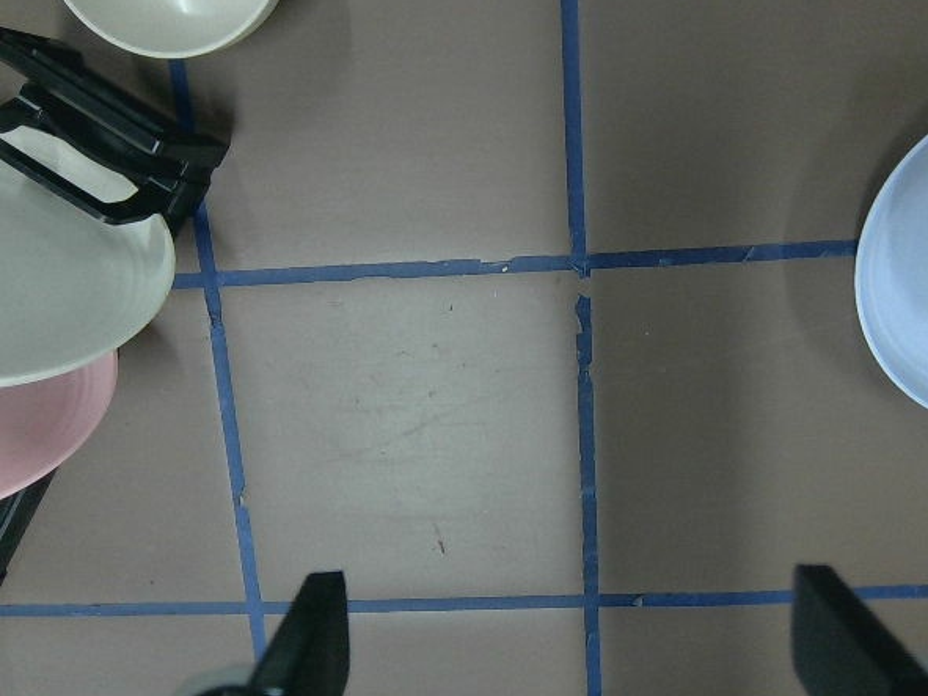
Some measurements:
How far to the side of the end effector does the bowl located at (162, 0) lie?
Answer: 21.9 centimeters left.
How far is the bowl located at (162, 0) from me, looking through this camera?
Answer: About 43.0 centimeters.
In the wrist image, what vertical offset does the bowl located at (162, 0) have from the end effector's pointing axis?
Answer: 21.7 centimeters up.
